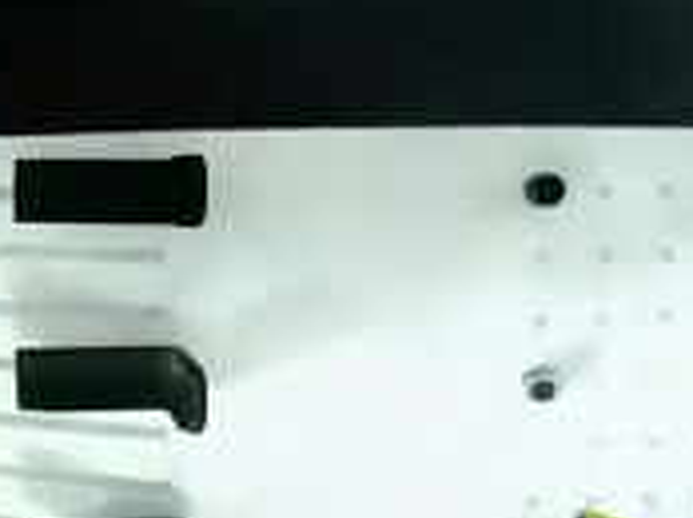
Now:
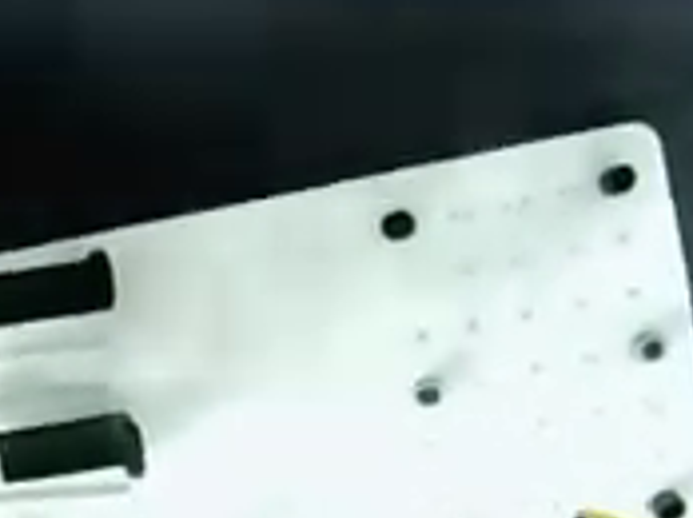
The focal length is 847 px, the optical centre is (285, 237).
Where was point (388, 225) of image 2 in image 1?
[533, 187]
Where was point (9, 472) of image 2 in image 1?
[26, 396]
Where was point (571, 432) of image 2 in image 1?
[680, 456]
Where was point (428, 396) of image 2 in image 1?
[541, 390]
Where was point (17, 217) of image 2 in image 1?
[81, 103]
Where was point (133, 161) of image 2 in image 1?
[238, 57]
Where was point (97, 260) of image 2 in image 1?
[187, 163]
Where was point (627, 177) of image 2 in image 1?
out of view
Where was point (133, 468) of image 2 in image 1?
[184, 416]
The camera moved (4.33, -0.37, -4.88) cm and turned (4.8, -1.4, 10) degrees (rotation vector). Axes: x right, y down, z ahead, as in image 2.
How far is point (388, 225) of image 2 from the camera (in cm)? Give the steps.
Match in image 1: (533, 187)
Lens distortion: too large to triangulate
Depth: about 29.2 cm
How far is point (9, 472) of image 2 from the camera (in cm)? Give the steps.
Match in image 1: (26, 396)
Lens distortion: too large to triangulate
Depth: about 30.1 cm
